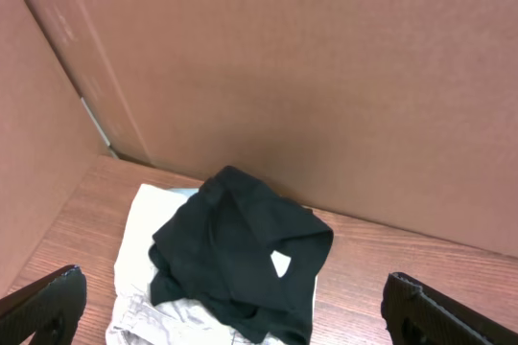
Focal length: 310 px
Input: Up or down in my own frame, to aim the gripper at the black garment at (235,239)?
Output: down
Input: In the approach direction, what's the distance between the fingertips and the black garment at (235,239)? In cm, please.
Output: 23.7
